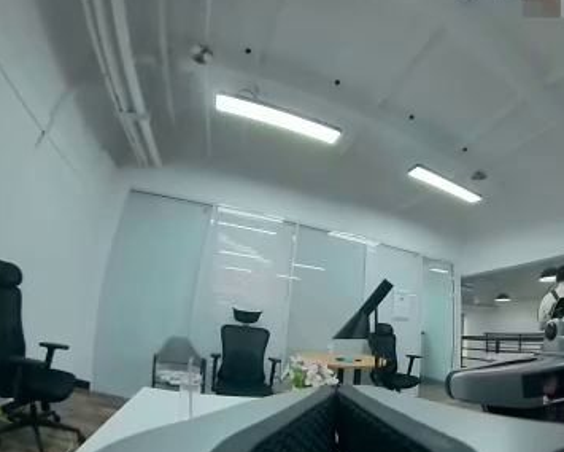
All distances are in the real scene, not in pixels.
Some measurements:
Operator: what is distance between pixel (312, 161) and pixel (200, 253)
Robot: roughly 2.09 m
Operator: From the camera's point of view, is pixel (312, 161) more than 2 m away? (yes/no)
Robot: yes
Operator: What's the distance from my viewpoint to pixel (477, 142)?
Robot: roughly 2.76 m
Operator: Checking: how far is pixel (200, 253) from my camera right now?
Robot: roughly 2.89 m
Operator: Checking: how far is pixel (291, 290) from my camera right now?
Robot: roughly 2.94 m
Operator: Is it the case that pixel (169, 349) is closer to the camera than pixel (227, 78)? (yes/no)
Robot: yes
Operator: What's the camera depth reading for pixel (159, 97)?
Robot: roughly 3.08 m
